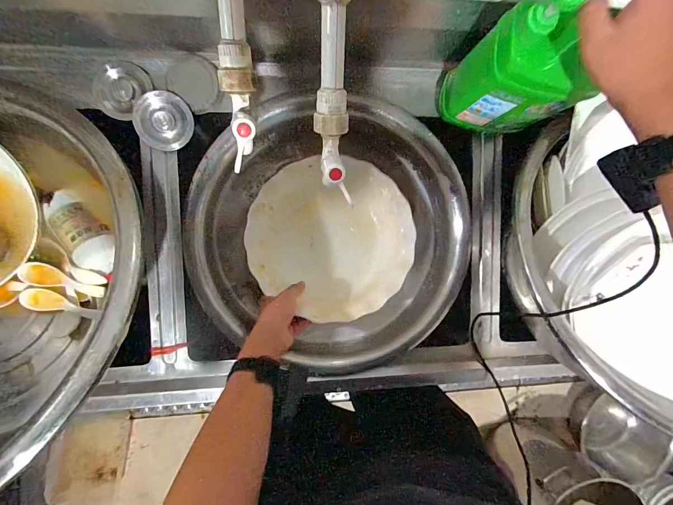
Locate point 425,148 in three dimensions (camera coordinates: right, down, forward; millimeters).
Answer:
(153, -179, 578)

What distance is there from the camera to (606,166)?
368mm

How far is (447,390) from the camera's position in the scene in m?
0.63

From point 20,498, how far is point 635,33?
6.088 feet

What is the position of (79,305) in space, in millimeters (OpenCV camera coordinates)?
(-425, 88, 556)

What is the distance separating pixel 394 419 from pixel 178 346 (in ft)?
1.24

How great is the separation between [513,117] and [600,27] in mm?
182

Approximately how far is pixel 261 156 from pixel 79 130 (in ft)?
0.84

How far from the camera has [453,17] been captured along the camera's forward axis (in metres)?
0.50

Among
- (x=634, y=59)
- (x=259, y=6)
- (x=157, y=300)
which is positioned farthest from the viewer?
(x=157, y=300)

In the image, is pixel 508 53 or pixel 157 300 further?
pixel 157 300

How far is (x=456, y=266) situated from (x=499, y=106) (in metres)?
0.26

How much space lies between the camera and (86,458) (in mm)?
1255

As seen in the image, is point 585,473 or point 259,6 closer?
point 259,6

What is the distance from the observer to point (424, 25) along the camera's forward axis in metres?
0.52

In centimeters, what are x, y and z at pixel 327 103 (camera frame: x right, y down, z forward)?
(-1.0, -16.8, 38.1)

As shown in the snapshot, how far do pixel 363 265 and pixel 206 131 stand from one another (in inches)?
13.70

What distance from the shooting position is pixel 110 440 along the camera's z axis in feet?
4.19

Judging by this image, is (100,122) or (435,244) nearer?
(100,122)

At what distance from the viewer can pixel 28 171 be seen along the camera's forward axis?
521 millimetres

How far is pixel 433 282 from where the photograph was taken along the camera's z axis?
2.064 ft

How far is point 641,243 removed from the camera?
42.7 centimetres

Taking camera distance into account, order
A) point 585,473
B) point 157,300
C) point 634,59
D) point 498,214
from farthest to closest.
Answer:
point 585,473 > point 498,214 > point 157,300 > point 634,59
